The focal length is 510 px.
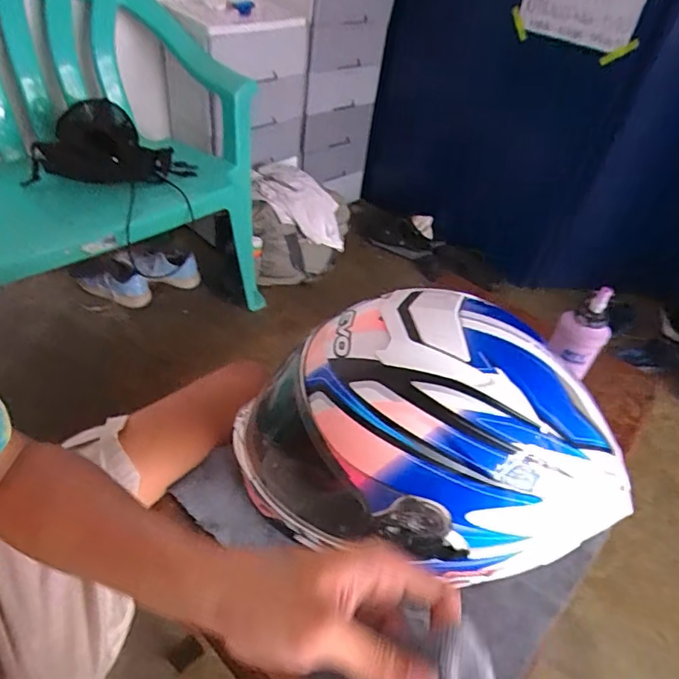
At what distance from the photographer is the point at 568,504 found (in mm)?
401

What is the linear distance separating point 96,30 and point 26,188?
430mm

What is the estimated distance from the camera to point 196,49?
1.228 m

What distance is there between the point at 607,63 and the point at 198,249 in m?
1.232

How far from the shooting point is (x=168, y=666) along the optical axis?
845 mm

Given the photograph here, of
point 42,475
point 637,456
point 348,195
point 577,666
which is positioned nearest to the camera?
point 42,475

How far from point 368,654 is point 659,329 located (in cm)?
175.0

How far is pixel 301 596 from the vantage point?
0.248 m

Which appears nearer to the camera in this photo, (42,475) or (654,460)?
(42,475)

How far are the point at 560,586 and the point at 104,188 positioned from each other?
1.136 meters

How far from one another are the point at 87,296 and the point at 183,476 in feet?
3.513

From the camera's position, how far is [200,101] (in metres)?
1.334

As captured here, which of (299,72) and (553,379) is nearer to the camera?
(553,379)

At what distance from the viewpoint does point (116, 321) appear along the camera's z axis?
142.1cm

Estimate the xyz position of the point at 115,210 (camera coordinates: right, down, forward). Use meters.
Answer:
(-0.477, -0.274, 1.084)

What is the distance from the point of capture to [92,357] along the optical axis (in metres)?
1.339

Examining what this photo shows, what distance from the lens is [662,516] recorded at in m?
1.201

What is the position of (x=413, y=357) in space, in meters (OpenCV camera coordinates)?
(0.057, 0.014, 0.393)

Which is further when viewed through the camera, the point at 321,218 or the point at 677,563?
the point at 321,218

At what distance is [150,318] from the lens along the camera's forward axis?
1.446 meters

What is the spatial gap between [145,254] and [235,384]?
1.068 m

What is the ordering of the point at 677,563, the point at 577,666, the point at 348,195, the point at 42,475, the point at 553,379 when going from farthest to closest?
1. the point at 348,195
2. the point at 677,563
3. the point at 577,666
4. the point at 553,379
5. the point at 42,475

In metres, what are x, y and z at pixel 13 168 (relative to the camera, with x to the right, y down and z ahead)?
(-0.738, -0.387, 1.151)
